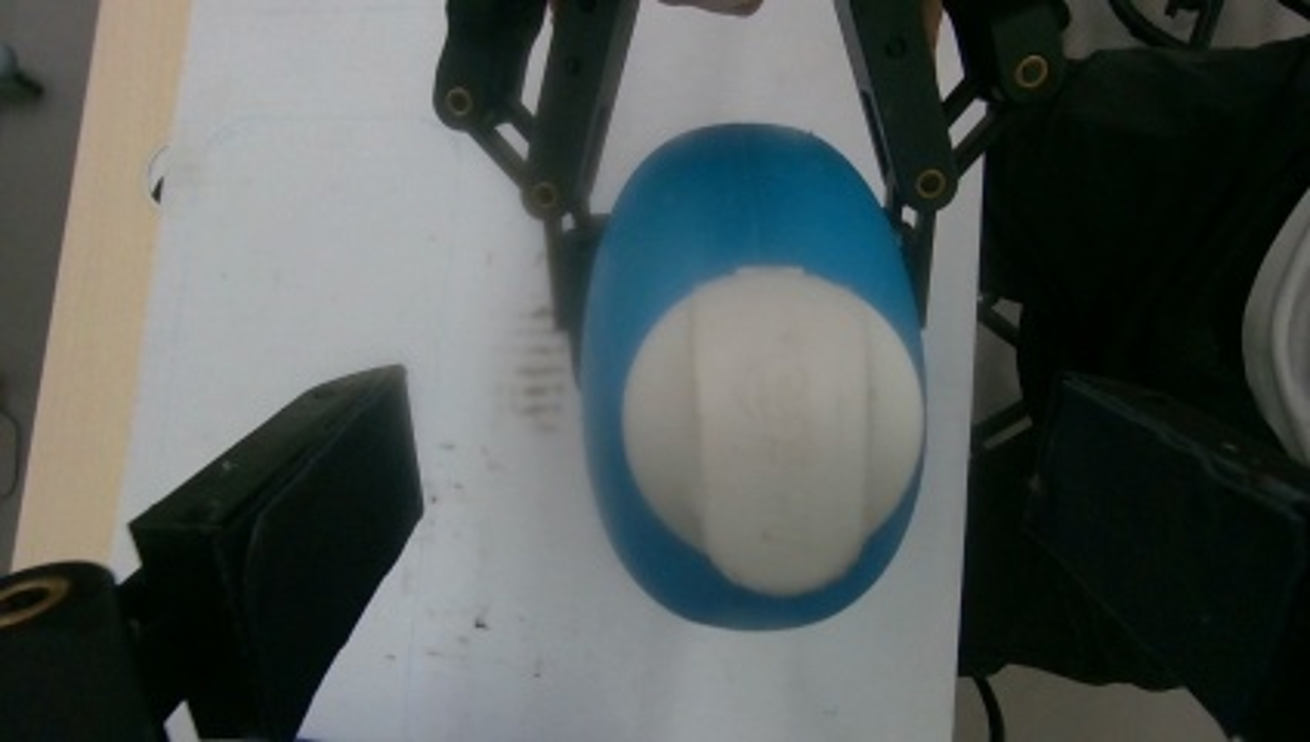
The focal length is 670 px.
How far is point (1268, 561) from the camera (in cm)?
6.1
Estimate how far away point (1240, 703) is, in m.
0.064
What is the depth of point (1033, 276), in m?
0.506
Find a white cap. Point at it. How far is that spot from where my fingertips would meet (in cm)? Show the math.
Where the fingertips would meet: at (712, 416), depth: about 11.4 cm
White cap: at (770, 394), depth: about 7.4 cm
Ahead = object depth - fingertip depth = 7.4 - 11.4 = -4.0 cm
Right of the fingertips: about 0.3 cm
Down from the fingertips: about -0.5 cm
Straight-line distance = sqrt(ahead^2 + right^2 + down^2) = sqrt((-4.0)^2 + 0.3^2 + (-0.5)^2) = 4.0 cm
